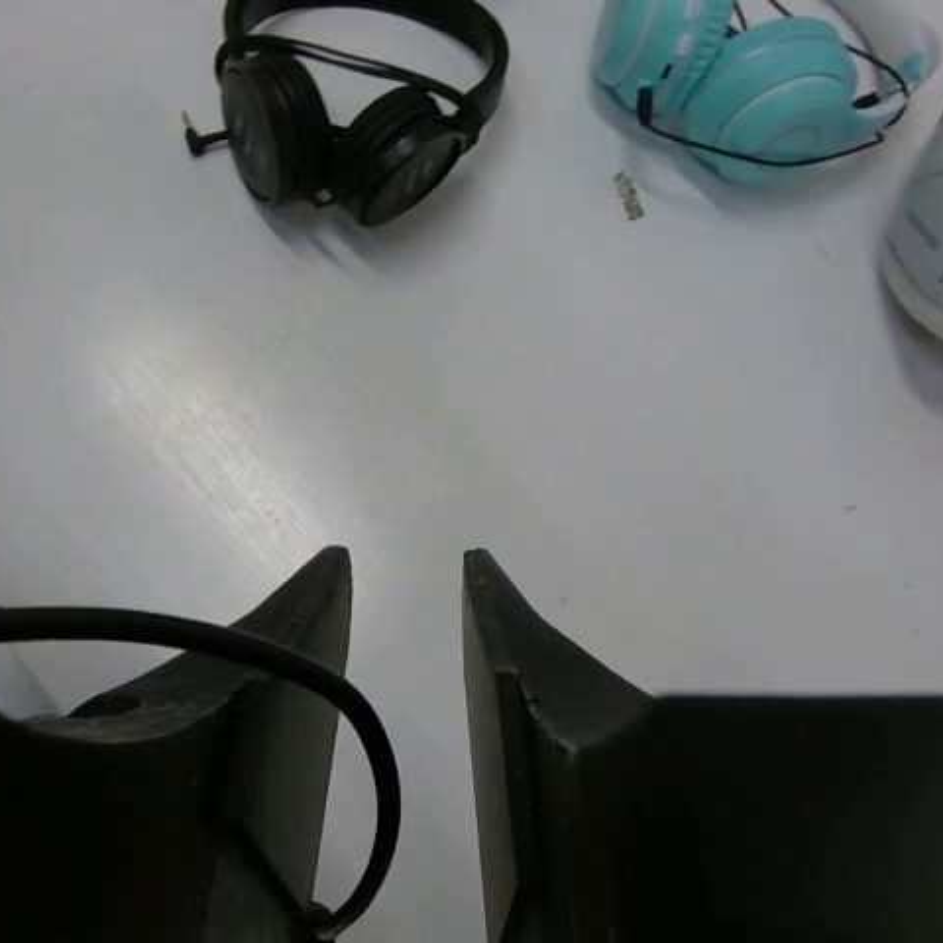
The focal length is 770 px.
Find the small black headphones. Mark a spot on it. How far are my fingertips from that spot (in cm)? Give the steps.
Where the fingertips would meet: at (403, 565), depth: about 14.9 cm
Small black headphones: at (380, 166), depth: about 34.9 cm
Ahead = object depth - fingertip depth = 34.9 - 14.9 = 20.0 cm
Right of the fingertips: about -1.9 cm
Down from the fingertips: about -15.5 cm
Straight-line distance = sqrt(ahead^2 + right^2 + down^2) = sqrt(20.0^2 + (-1.9)^2 + (-15.5)^2) = 25.4 cm
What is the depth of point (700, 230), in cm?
42.7
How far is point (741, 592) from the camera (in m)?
0.371
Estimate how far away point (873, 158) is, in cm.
45.6
